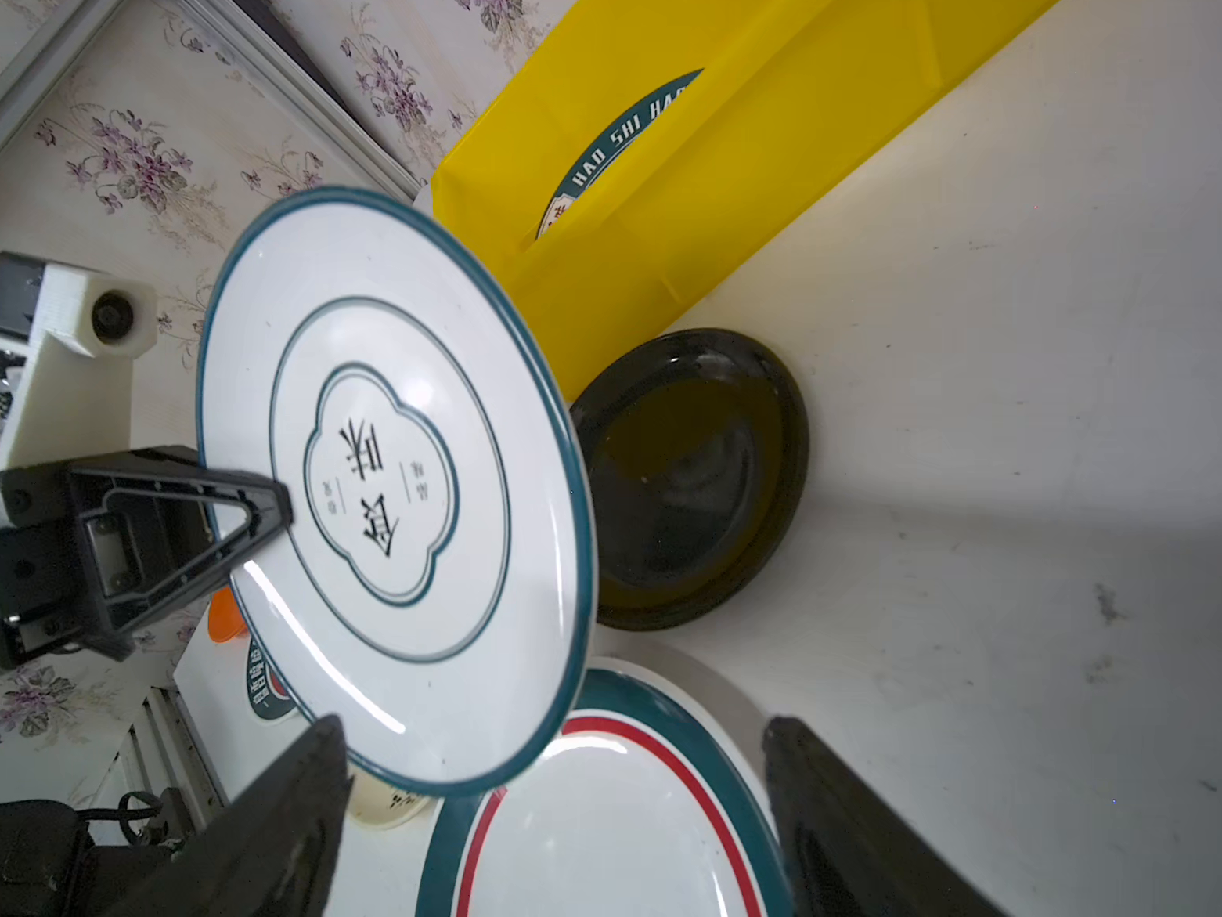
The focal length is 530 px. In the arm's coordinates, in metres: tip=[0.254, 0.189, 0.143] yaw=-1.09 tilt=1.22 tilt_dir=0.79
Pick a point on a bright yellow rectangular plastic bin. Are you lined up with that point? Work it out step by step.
Bright yellow rectangular plastic bin: at (825, 60)
Where the gripper would land, going straight down: (804, 798)
Gap right in the picture ≈ 0.105 m
Gap up in the picture ≈ 0.249 m
Picture right, in the arm's axes = (cos(yaw), sin(yaw)) = (cos(-1.09), sin(-1.09)) = (0.462, -0.887)
Picture up, in the arm's axes = (-sin(yaw), cos(yaw)) = (0.887, 0.462)
Move = gap right × picture right + gap up × picture up = 0.105 × (0.462, -0.887) + 0.249 × (0.887, 0.462) = (0.269, 0.022) m
Target = tip + move = (0.254, 0.189) + (0.269, 0.022) = (0.523, 0.211) m
Distance to move = √(0.269² + 0.022²) = 0.270 m
Lined up (within 0.02 m)? 0.270 ≥ 0.02, so no
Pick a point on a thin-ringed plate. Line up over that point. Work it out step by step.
Thin-ringed plate: at (376, 390)
Where the gripper would land, going straight down: (804, 798)
Gap right in the picture ≈ -0.050 m
Gap up in the picture ≈ 0.094 m
Picture right, in the arm's axes = (cos(yaw), sin(yaw)) = (cos(-1.09), sin(-1.09)) = (0.462, -0.887)
Picture up, in the arm's axes = (-sin(yaw), cos(yaw)) = (0.887, 0.462)
Move = gap right × picture right + gap up × picture up = -0.050 × (0.462, -0.887) + 0.094 × (0.887, 0.462) = (0.060, 0.088) m
Target = tip + move = (0.254, 0.189) + (0.060, 0.088) = (0.314, 0.277) m
Distance to move = √(0.060² + 0.088²) = 0.107 m
Lined up to begin with (within 0.02 m)? 0.107 ≥ 0.02, so no
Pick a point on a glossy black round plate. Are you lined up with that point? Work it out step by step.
Glossy black round plate: at (690, 419)
Where the gripper would land, going straight down: (804, 798)
Gap right in the picture ≈ -0.010 m
Gap up in the picture ≈ 0.155 m
Picture right, in the arm's axes = (cos(yaw), sin(yaw)) = (cos(-1.09), sin(-1.09)) = (0.462, -0.887)
Picture up, in the arm's axes = (-sin(yaw), cos(yaw)) = (0.887, 0.462)
Move = gap right × picture right + gap up × picture up = -0.010 × (0.462, -0.887) + 0.155 × (0.887, 0.462) = (0.133, 0.080) m
Target = tip + move = (0.254, 0.189) + (0.133, 0.080) = (0.387, 0.269) m
Distance to move = √(0.133² + 0.080²) = 0.155 m
Lined up (within 0.02 m)? 0.155 ≥ 0.02, so no
